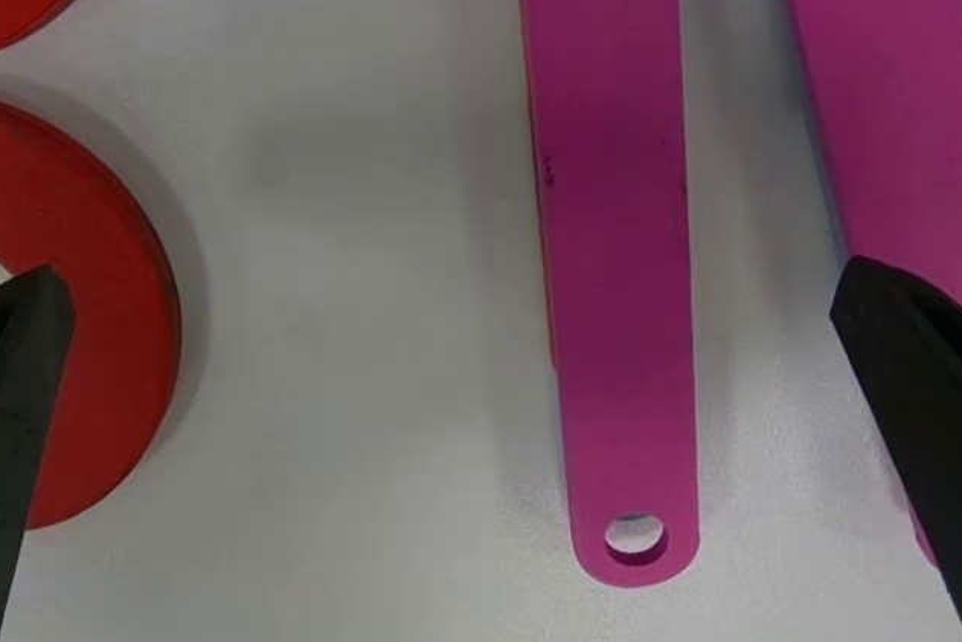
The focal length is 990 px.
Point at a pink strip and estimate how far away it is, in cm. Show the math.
Location: (622, 322)
Edges: (540, 190), (683, 181)
Size in the image = √((683 − 540)² + (190 − 181)²) = 143 px
True size ≈ 2.0 cm
Depth = focal length × true size / size in the image = 990 × 2.0 / 143 = 13.8 cm
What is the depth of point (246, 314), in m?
0.156
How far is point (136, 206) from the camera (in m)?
0.149
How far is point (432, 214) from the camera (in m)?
0.148
